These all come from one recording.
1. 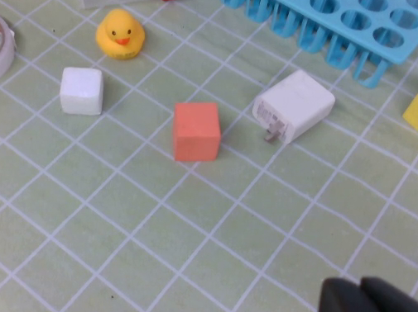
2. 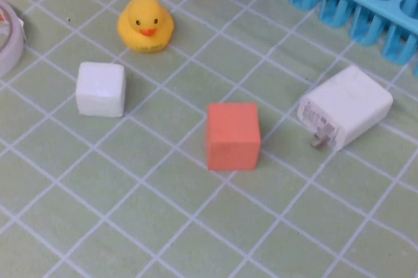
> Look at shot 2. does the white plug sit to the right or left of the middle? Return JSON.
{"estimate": "right"}
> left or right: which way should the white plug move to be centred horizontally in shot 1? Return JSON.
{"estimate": "left"}
